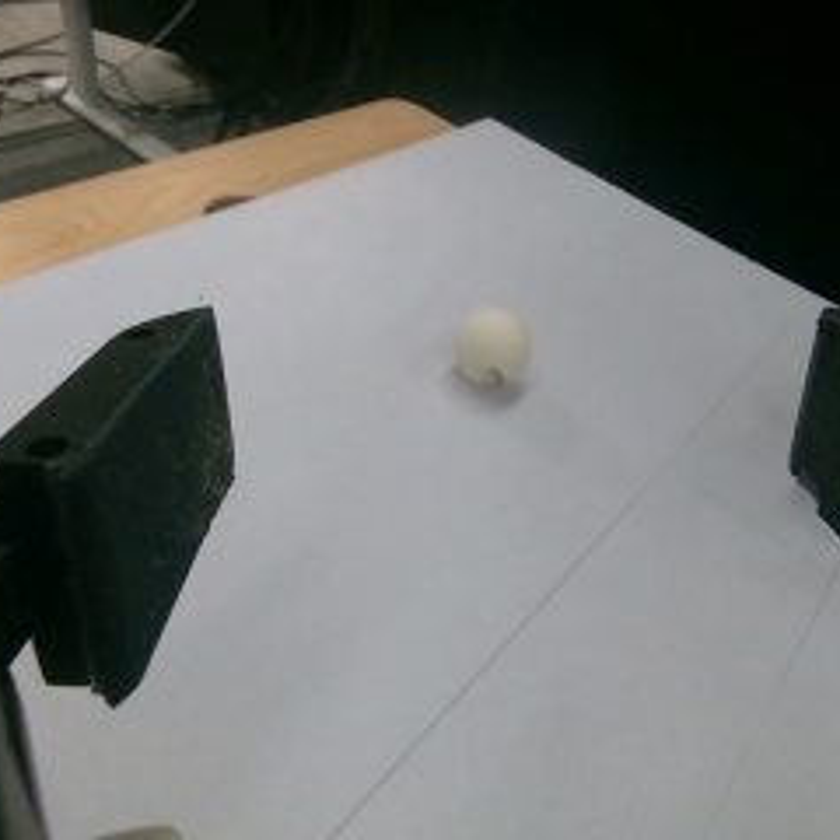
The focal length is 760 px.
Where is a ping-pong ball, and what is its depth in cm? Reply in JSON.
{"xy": [495, 341], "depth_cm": 37.1}
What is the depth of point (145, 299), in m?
0.39
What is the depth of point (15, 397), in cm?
32.8
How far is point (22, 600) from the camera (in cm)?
7.4
